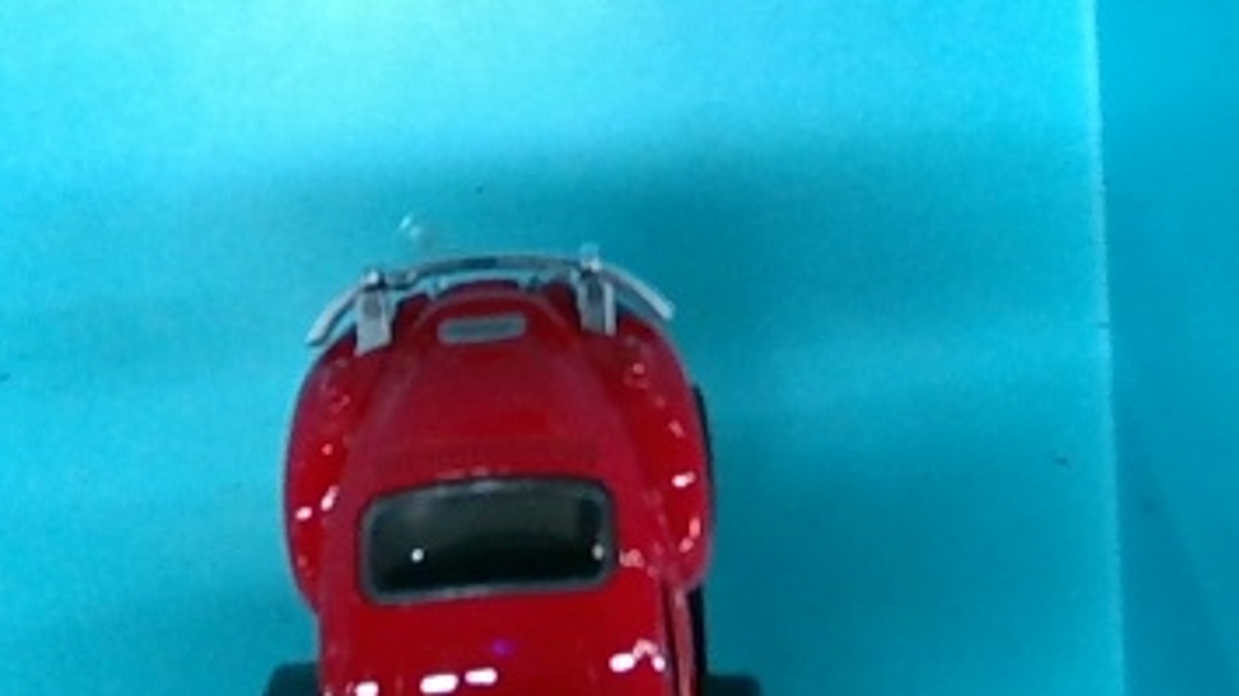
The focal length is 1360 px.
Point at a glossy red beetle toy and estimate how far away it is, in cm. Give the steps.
Location: (502, 498)
Opposite edges: (320, 673), (698, 673)
Span in the image = 698 - 320 = 378 px
Physical span ≈ 3.7 cm
Depth = focal length · physical span / span in the image = 1360 · 3.7 / 378 = 13.3 cm
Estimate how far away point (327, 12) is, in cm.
20.2
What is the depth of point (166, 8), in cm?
20.0
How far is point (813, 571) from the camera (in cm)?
22.4
